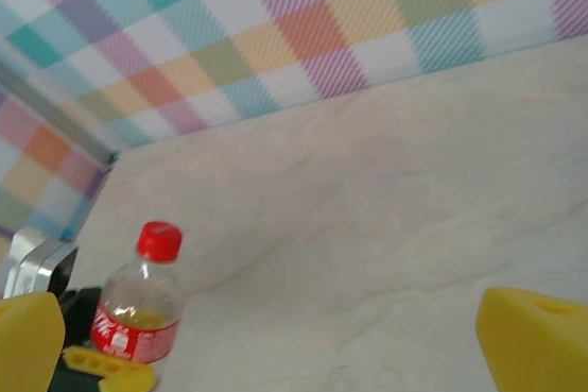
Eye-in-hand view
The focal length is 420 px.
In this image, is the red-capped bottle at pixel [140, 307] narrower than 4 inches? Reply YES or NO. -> YES.
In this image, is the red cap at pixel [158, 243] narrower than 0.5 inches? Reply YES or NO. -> NO.
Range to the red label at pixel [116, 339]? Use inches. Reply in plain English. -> Around 11.5 inches.
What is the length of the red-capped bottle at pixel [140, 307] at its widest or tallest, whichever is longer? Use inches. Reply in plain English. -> It measures roughly 3.9 inches.
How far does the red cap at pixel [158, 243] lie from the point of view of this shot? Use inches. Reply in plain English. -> Approximately 11.4 inches.
